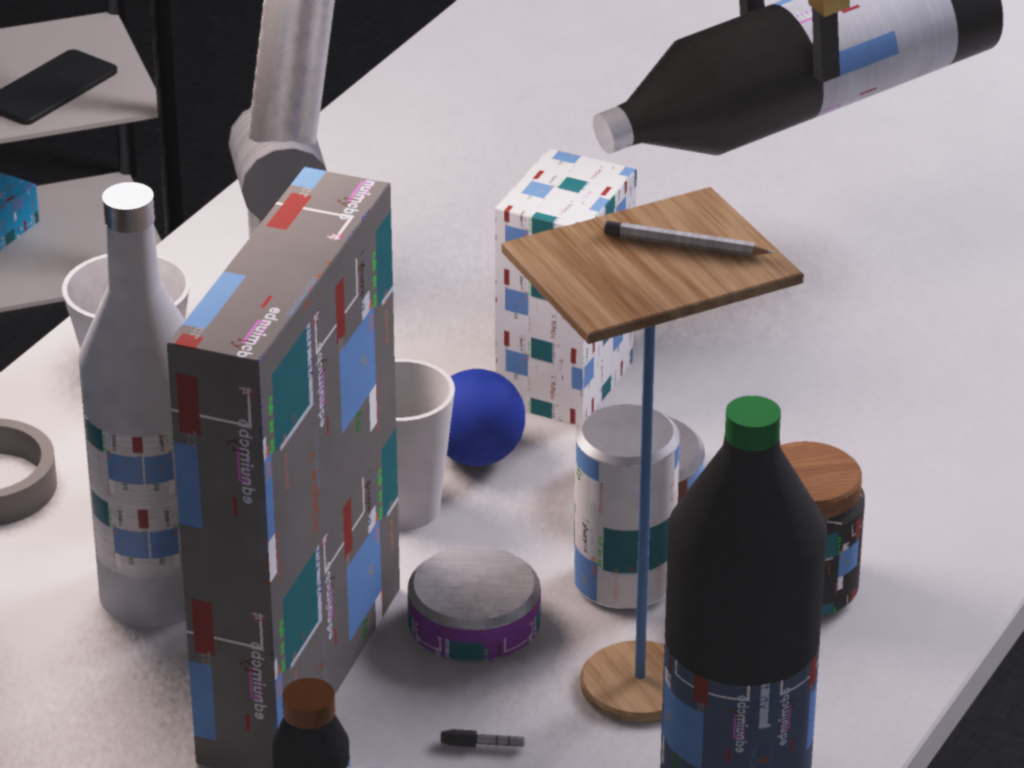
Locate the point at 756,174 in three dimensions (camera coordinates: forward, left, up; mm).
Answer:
(2637, -191, 163)

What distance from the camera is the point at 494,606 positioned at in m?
2.135

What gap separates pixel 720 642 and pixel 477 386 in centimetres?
45.8

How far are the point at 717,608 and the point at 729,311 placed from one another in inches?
25.45

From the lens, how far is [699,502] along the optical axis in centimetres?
185.2

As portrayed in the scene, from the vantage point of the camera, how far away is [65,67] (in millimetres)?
3777

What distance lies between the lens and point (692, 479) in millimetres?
2262

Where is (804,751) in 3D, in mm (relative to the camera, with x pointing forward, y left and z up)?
(1936, -167, -210)

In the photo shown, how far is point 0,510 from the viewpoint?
2256 mm

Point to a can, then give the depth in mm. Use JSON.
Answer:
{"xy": [474, 604], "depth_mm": 2137}

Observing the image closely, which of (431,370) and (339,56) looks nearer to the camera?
(431,370)

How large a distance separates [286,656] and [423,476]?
0.828ft

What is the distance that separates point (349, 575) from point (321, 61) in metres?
0.421

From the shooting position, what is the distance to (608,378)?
2.382 m

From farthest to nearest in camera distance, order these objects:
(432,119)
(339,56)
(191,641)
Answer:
(339,56)
(432,119)
(191,641)

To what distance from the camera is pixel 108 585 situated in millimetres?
2169

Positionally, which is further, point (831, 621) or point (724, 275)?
point (831, 621)

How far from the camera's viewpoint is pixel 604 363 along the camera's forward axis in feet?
7.763
